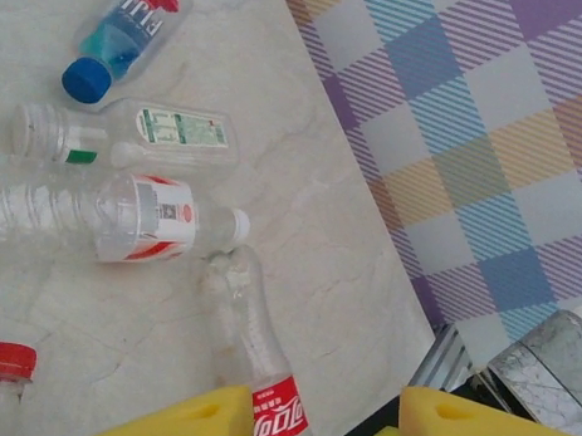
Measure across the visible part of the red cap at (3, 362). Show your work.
Actual span: about 1.8 cm
Endpoints: (2, 376), (6, 342)
Span in pixels = sqrt((6 - 2)^2 + (376 - 342)^2) = 34 px
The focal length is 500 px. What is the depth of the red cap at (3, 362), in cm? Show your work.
Distance from the camera = focal length * actual span / span in pixels = 500 * 1.8 / 34 = 26.5 cm
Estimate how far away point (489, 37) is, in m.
0.64
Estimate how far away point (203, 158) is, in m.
0.40
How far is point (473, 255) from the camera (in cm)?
74.8
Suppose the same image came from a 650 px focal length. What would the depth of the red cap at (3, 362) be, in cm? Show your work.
Distance from the camera = focal length * actual span / span in pixels = 650 * 1.8 / 34 = 34.4 cm
